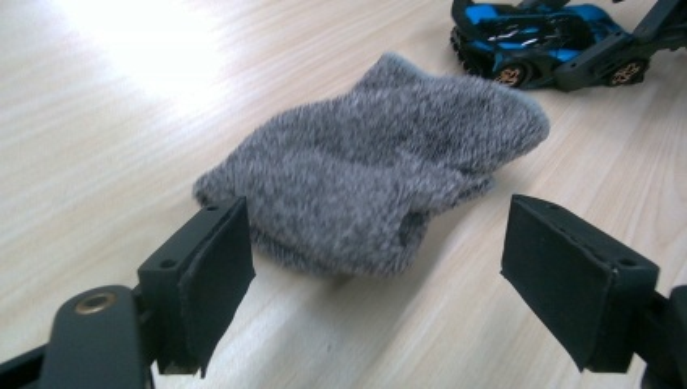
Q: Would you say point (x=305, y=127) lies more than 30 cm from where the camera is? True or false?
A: False
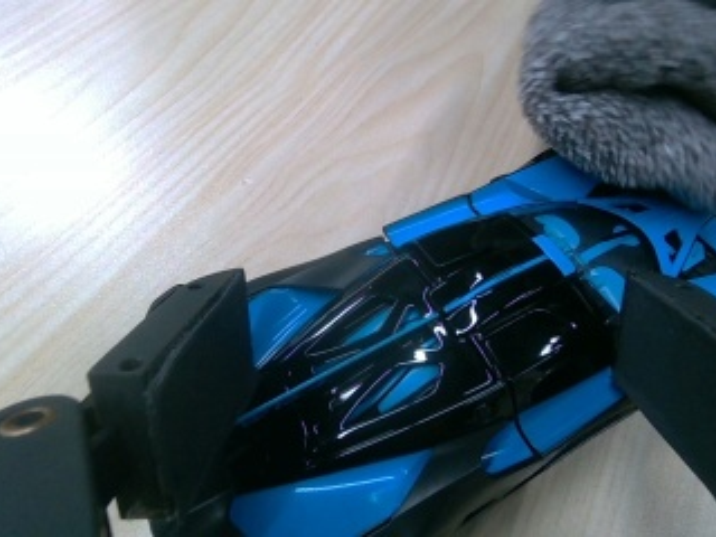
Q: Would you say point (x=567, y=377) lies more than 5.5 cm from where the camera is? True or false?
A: True
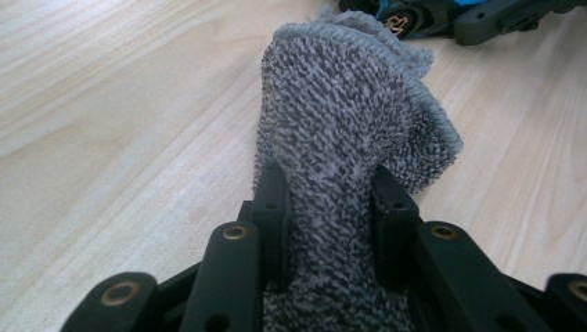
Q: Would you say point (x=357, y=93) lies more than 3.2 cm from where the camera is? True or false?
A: True
